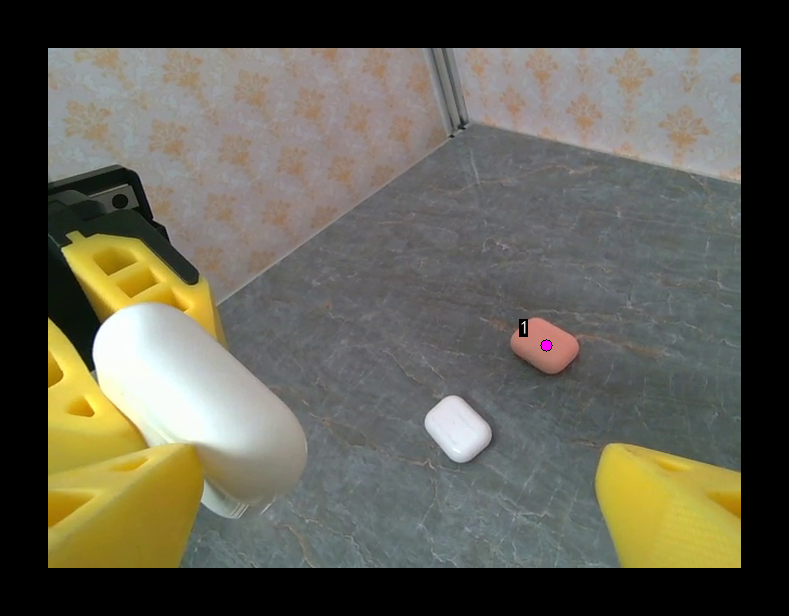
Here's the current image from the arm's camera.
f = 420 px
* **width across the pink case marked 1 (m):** 0.06
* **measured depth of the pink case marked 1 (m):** 0.39
